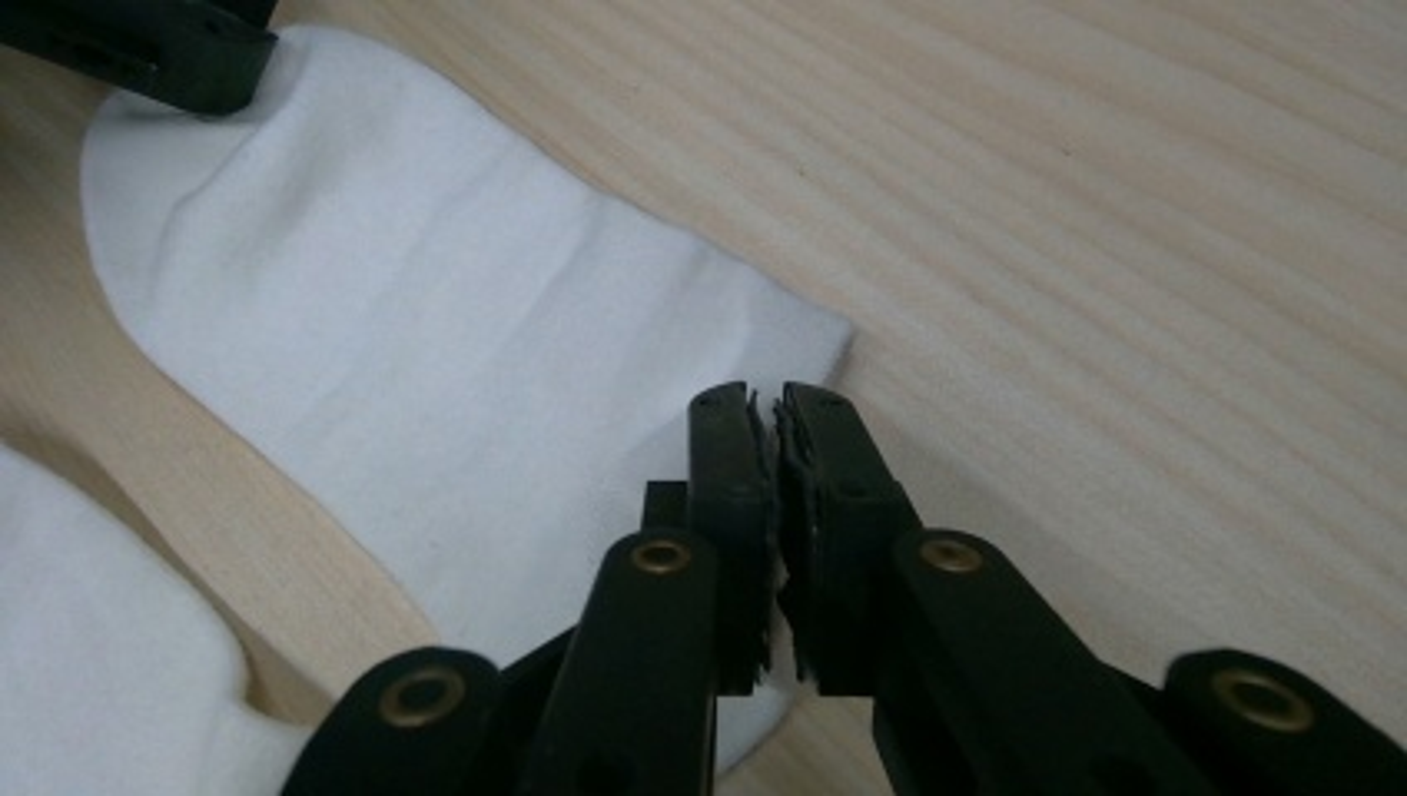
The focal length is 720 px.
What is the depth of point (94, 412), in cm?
14.7
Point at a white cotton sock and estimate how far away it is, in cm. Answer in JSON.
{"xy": [446, 326], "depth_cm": 14.3}
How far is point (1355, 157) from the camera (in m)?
0.132
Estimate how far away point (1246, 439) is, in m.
0.122
